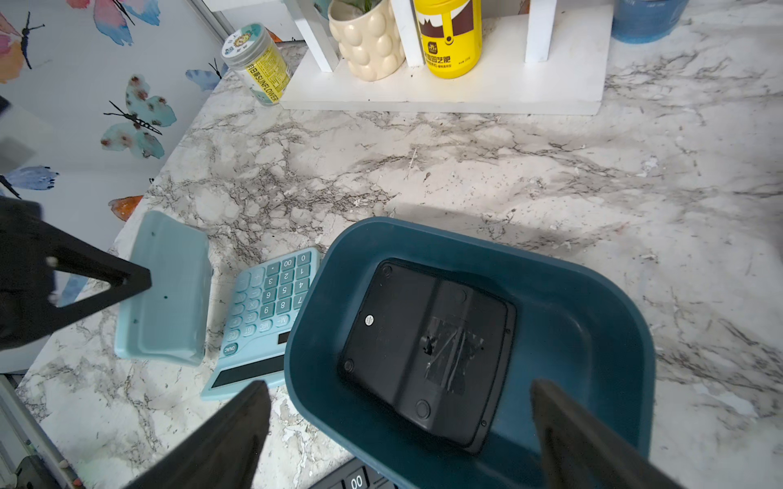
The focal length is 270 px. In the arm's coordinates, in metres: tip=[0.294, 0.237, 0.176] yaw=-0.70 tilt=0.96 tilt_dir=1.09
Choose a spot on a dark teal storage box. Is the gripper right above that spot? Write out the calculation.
Dark teal storage box: pixel (583, 342)
Where the gripper would land: (447, 394)
Gap right in the image ≈ 0.110 m
Gap up in the image ≈ 0.036 m
Image right, in the arm's axes = (cos(yaw), sin(yaw)) = (cos(-0.70), sin(-0.70)) = (0.765, -0.644)
Image up, in the arm's axes = (-sin(yaw), cos(yaw)) = (0.644, 0.765)
Move = gap right × image right + gap up × image up = 0.110 × (0.765, -0.644) + 0.036 × (0.644, 0.765) = (0.107, -0.043) m
Target = tip + move = (0.294, 0.237) + (0.107, -0.043) = (0.401, 0.194) m
Distance to move = √(0.107² + (-0.043)²) = 0.115 m
Lined up (within 0.02 m)? 0.115 ≥ 0.02, so no
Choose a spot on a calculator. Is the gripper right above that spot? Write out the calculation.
Calculator: pixel (273, 286)
Where the gripper would land: (447, 394)
Gap right in the image ≈ -0.196 m
Gap up in the image ≈ 0.103 m
Image right, in the arm's axes = (cos(yaw), sin(yaw)) = (cos(-0.70), sin(-0.70)) = (0.765, -0.644)
Image up, in the arm's axes = (-sin(yaw), cos(yaw)) = (0.644, 0.765)
Move = gap right × image right + gap up × image up = -0.196 × (0.765, -0.644) + 0.103 × (0.644, 0.765) = (-0.084, 0.205) m
Target = tip + move = (0.294, 0.237) + (-0.084, 0.205) = (0.210, 0.442) m
Distance to move = √((-0.084)² + 0.205²) = 0.222 m
Lined up (within 0.02 m)? 0.222 ≥ 0.02, so no
